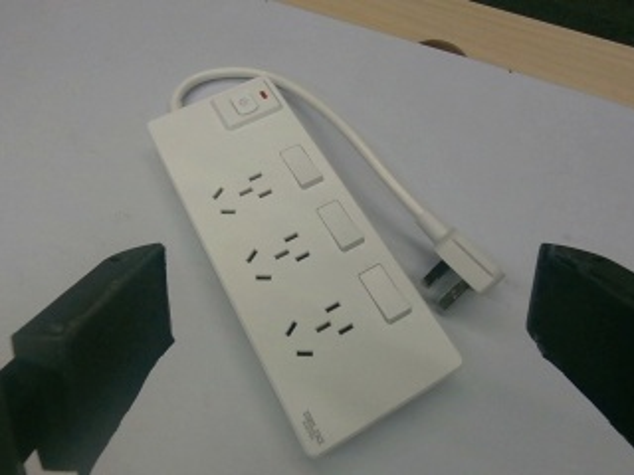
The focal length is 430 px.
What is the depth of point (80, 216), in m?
0.27
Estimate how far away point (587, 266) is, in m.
0.08
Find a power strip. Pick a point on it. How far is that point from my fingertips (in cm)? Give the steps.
Where the fingertips would meet: pixel (342, 262), depth: about 11.2 cm
Power strip: pixel (347, 339), depth: about 20.9 cm
Ahead = object depth - fingertip depth = 20.9 - 11.2 = 9.7 cm
Right of the fingertips: about 1.0 cm
Down from the fingertips: about 4.3 cm
Total distance = sqrt(ahead^2 + right^2 + down^2) = sqrt(9.7^2 + 1.0^2 + 4.3^2) = 10.7 cm
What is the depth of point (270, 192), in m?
0.24
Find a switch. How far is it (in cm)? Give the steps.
Pixel: (395, 307)
Edge pixels: (371, 270), (400, 317)
Span in the image = sqrt((400 - 371)^2 + (317 - 270)^2) = 55 px
Actual span: about 2.8 cm
Distance = focal length * actual span / span in the image = 430 * 2.8 / 55 = 21.9 cm
